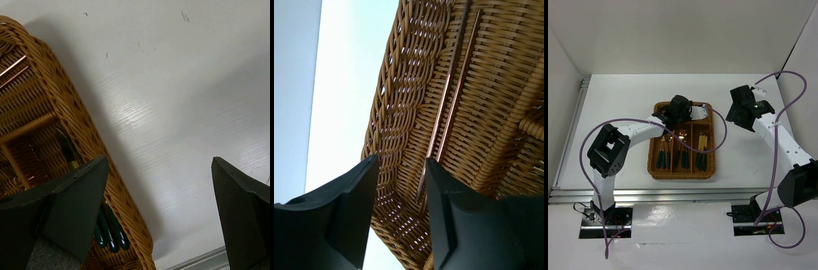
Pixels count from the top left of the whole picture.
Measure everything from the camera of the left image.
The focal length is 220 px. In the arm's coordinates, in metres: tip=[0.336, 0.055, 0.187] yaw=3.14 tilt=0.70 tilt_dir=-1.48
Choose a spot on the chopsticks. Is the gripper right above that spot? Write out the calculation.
Chopsticks: at (8, 70)
Where the gripper would land: (174, 126)
Offset right in the picture ≈ -0.229 m
Offset up in the picture ≈ 0.079 m
Picture right, in the arm's axes = (cos(yaw), sin(yaw)) = (cos(3.14), sin(3.14)) = (-1.000, 0.002)
Picture up, in the arm's axes = (-sin(yaw), cos(yaw)) = (-0.002, -1.000)
Move = offset right × picture right + offset up × picture up = -0.229 × (-1.000, 0.002) + 0.079 × (-0.002, -1.000) = (0.229, -0.079) m
New position = tip + move = (0.336, 0.055) + (0.229, -0.079) = (0.565, -0.024) m
Length of the move = √(0.229² + (-0.079)²) = 0.242 m
Lined up (within 0.02 m)? 0.242 ≥ 0.02, so no
